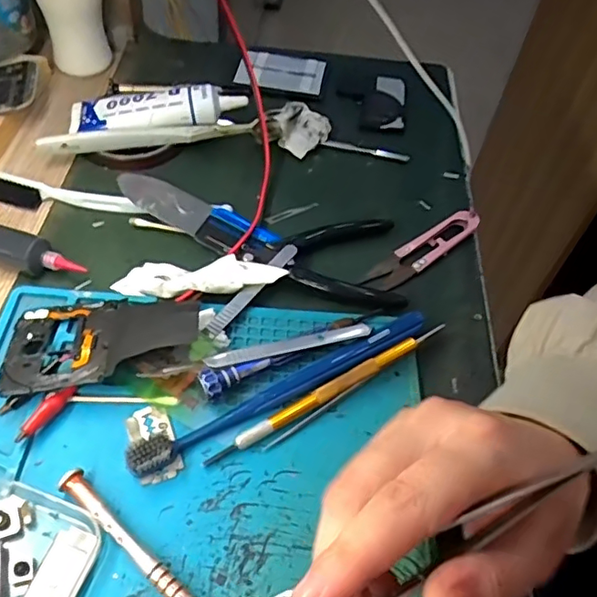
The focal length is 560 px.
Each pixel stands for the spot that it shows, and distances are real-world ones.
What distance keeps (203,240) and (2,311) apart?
0.431ft

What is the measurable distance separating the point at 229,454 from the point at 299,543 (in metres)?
0.06

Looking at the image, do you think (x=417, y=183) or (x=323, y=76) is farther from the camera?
(x=323, y=76)

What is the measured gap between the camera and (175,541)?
25.9 centimetres

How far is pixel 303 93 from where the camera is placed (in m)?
0.49

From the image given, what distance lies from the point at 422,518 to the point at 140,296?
0.751 ft

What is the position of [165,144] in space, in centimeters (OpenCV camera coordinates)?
(-10.1, -11.6, 42.8)

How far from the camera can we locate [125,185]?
0.39 m

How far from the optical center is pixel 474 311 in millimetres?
361

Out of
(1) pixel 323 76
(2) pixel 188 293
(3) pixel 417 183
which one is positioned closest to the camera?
(2) pixel 188 293

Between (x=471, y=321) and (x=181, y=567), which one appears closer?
(x=181, y=567)

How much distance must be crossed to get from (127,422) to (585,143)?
89.4cm

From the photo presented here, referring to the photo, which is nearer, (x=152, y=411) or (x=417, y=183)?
(x=152, y=411)

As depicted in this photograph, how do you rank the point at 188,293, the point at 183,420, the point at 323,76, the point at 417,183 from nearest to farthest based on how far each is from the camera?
the point at 183,420 → the point at 188,293 → the point at 417,183 → the point at 323,76

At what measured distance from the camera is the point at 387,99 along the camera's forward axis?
499mm

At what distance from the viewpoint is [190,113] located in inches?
16.95

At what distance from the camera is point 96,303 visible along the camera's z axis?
332 millimetres

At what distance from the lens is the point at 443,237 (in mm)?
394

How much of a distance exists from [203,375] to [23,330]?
0.11 meters

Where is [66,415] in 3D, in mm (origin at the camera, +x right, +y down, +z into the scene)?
(-124, 62, 294)

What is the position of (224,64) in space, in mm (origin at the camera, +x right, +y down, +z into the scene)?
(-66, -206, 505)

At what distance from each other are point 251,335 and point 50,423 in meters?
0.12

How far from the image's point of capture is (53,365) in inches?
11.85
